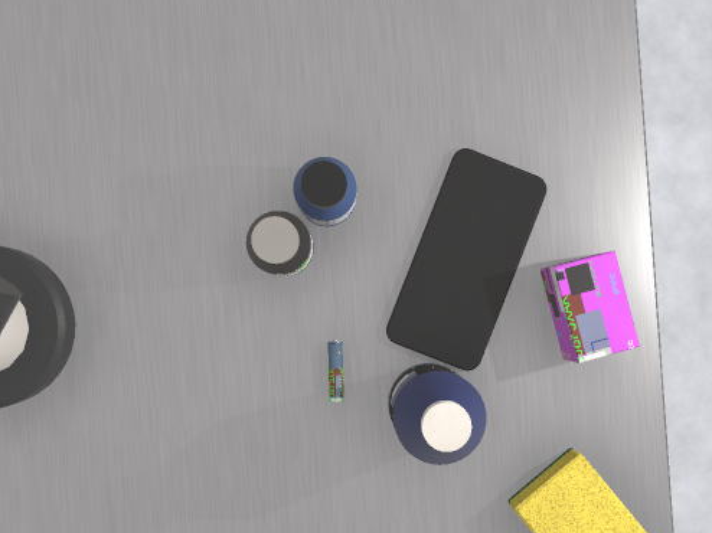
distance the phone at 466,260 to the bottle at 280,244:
16cm
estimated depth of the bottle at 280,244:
69cm
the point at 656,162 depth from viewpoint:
157cm
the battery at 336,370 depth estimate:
78cm
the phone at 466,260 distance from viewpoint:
78cm
